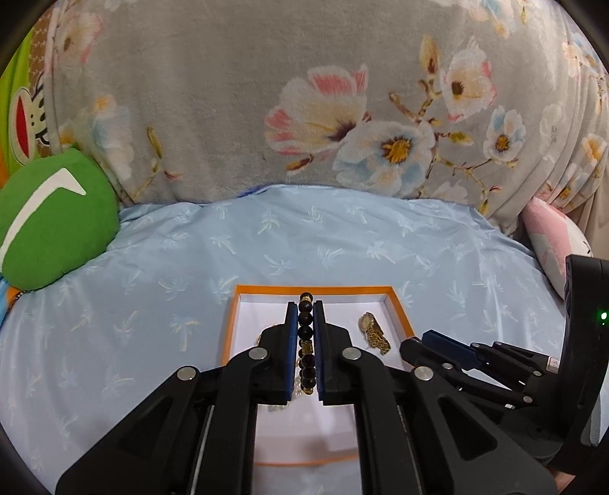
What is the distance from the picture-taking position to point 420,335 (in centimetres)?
27.0

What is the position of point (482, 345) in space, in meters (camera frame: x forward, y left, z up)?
(0.134, -0.142, -0.078)

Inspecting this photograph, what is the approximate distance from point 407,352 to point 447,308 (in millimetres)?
214

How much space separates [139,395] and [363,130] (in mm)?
524

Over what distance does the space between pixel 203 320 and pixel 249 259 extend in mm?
126

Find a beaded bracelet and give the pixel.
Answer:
(306, 331)

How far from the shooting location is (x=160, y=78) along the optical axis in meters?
0.262

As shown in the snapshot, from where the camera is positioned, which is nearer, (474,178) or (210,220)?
(210,220)

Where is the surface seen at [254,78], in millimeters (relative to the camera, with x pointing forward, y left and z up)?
(304, 81, 276)

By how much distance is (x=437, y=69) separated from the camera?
0.284 metres

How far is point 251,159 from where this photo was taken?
42.1 cm

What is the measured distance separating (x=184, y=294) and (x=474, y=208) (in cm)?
70.6

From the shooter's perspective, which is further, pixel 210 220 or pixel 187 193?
pixel 187 193

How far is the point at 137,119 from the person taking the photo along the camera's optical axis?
0.989ft

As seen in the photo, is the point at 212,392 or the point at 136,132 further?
the point at 136,132

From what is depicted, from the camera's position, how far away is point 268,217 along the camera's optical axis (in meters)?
0.421

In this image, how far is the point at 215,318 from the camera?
0.269 m

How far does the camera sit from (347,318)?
0.290 m
